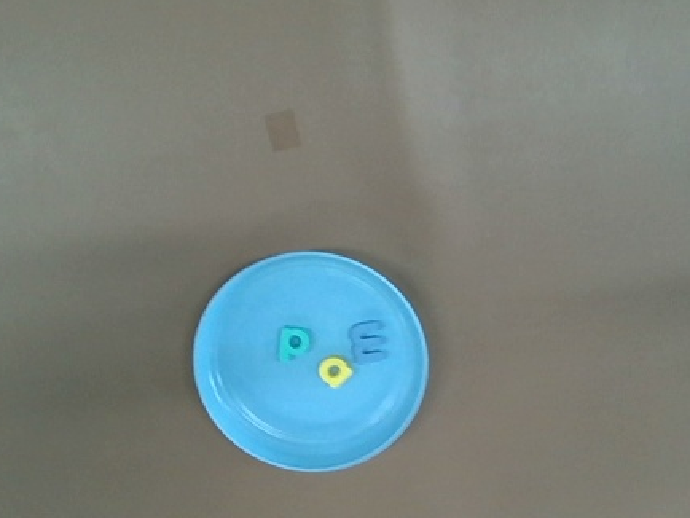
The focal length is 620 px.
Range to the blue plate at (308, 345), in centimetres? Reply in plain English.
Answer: In camera coordinates, the blue plate at (308, 345) has a depth of 53.5 centimetres.
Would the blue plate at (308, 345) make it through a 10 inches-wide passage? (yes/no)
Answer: yes
